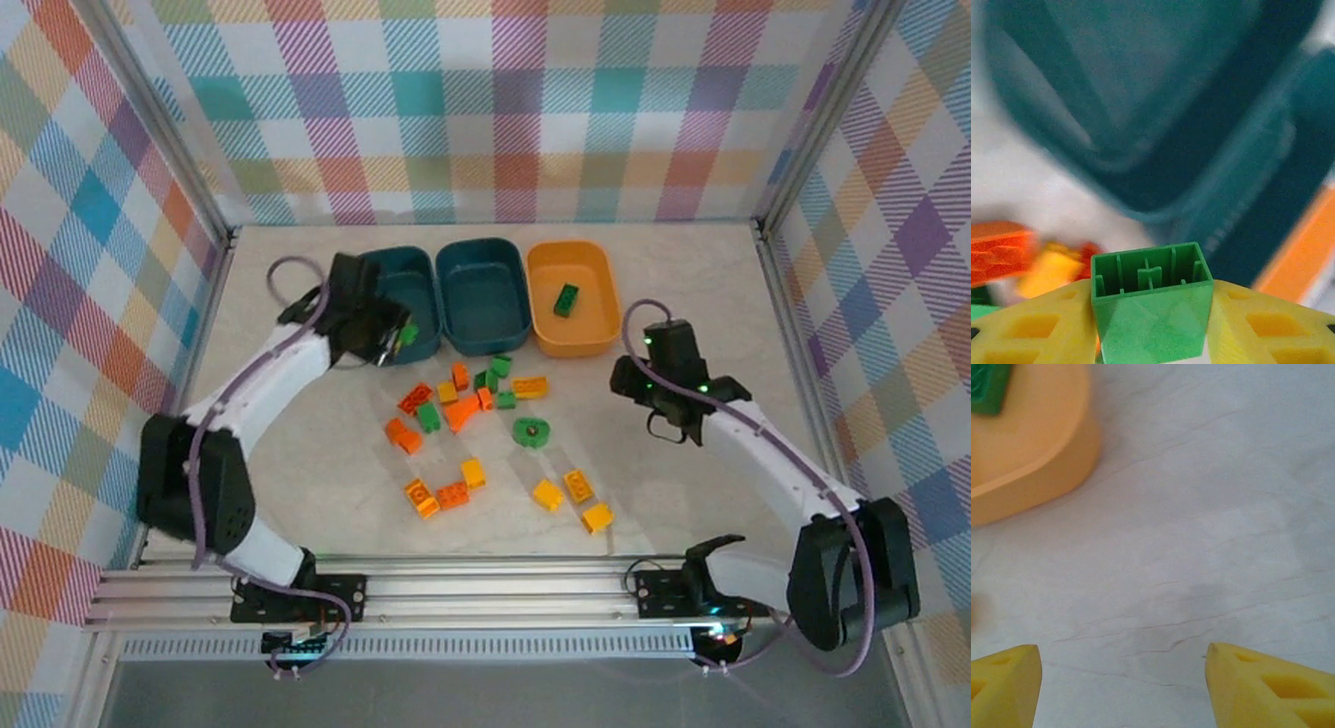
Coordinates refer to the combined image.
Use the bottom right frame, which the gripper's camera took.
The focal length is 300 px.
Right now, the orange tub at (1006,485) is 12 cm from the gripper tips.
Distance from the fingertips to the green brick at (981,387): 24 cm.
